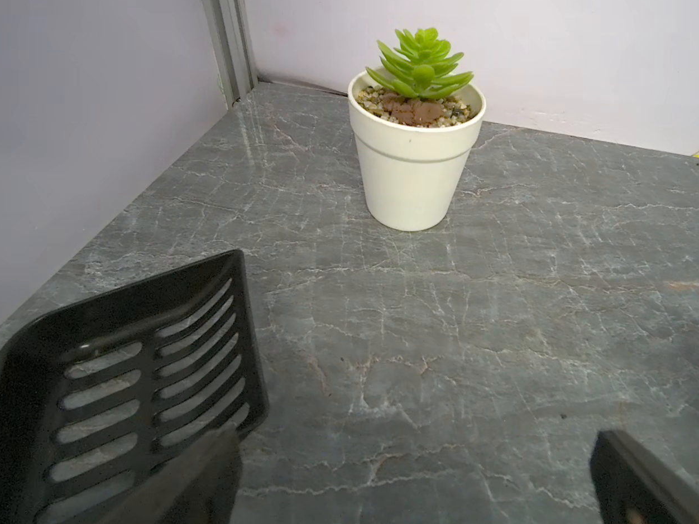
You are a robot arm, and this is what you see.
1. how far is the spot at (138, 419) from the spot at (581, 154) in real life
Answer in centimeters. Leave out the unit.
40.8
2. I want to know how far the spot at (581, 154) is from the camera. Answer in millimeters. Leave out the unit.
352
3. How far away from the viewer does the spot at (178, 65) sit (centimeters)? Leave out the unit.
36.6
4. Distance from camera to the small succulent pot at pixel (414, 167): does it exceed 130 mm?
Yep.
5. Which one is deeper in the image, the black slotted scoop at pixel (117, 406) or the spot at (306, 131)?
spot at (306, 131)
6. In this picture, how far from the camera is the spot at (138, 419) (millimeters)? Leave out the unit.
200
